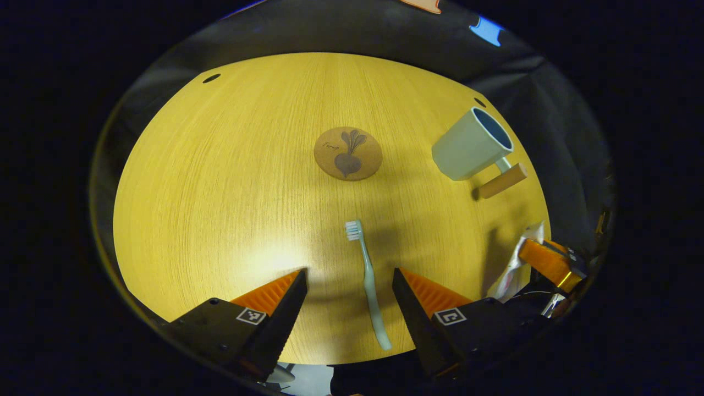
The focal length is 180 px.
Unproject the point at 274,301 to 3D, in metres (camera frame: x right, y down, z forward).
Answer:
(-0.050, 0.072, 0.090)

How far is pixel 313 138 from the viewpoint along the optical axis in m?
0.205

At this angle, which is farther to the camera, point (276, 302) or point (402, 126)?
point (402, 126)

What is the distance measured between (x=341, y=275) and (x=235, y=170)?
17.7 cm

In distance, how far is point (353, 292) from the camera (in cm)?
15.1

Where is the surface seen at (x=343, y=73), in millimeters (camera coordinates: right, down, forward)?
(-17, -312, 280)

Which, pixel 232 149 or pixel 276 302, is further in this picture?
pixel 232 149

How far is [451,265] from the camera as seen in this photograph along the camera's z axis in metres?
0.179

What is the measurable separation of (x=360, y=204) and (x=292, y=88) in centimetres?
26.0

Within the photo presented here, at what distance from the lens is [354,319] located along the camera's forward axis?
140 millimetres

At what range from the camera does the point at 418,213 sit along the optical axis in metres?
0.195

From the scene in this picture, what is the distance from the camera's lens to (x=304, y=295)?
0.134m

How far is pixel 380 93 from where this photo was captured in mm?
271

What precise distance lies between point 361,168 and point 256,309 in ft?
0.599

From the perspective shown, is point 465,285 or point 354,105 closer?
point 465,285

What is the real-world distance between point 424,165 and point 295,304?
23.3 cm

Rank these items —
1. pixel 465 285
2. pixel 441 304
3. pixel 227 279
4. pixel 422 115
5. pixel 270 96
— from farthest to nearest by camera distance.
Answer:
pixel 422 115 → pixel 270 96 → pixel 465 285 → pixel 227 279 → pixel 441 304

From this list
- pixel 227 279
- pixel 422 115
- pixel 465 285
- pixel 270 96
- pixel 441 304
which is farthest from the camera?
pixel 422 115

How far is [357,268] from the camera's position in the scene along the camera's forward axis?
0.525 feet

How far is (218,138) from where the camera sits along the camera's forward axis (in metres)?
0.181

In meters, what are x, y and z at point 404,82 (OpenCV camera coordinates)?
(0.125, -0.324, 0.310)

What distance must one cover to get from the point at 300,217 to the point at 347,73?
0.358 meters

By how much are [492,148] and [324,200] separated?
0.656ft
